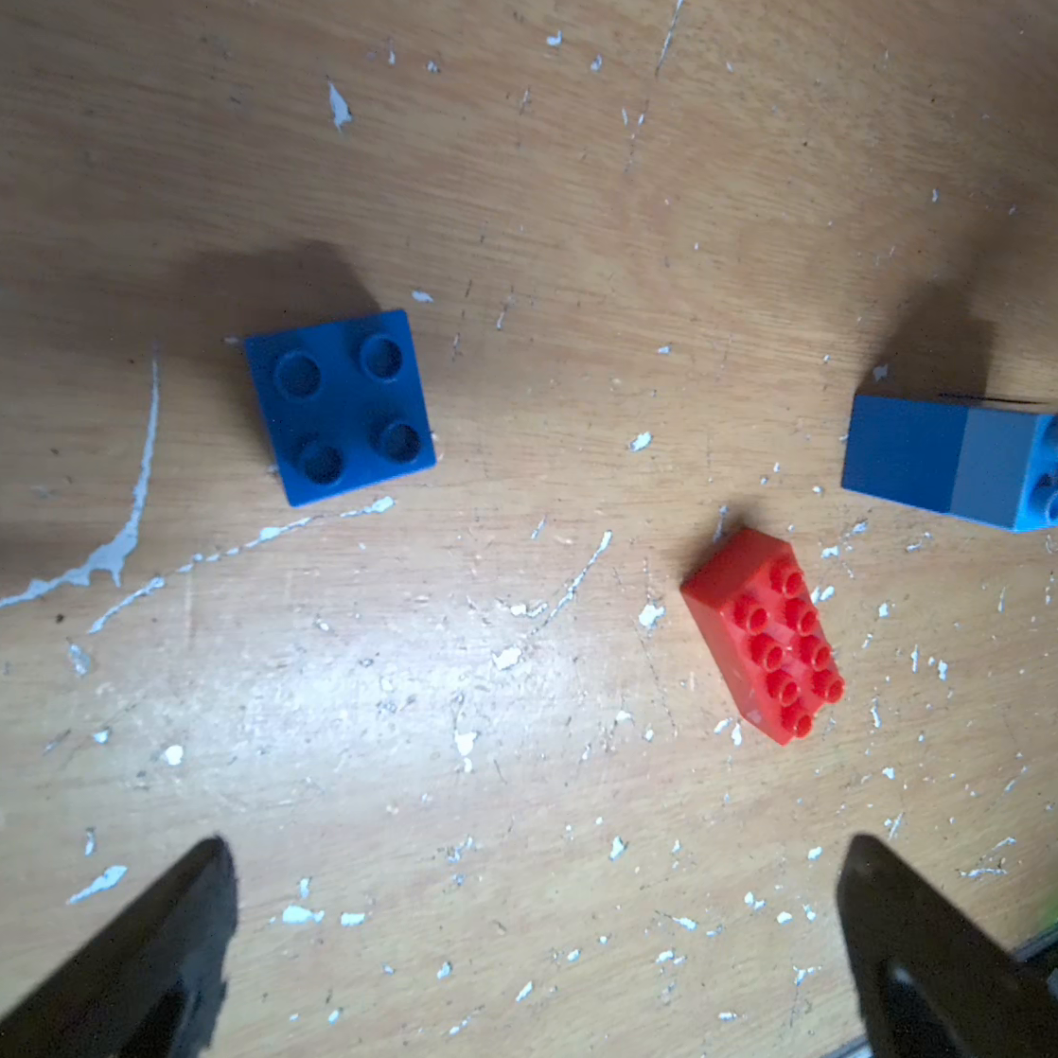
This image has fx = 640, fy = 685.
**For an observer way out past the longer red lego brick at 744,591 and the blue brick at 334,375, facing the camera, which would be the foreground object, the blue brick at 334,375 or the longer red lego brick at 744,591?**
the longer red lego brick

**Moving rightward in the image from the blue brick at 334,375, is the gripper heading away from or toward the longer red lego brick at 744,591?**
toward

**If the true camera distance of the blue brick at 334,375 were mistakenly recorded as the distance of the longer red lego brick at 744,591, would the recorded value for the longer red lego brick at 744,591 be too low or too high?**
too low

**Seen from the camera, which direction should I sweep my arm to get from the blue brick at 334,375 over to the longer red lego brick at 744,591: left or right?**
right

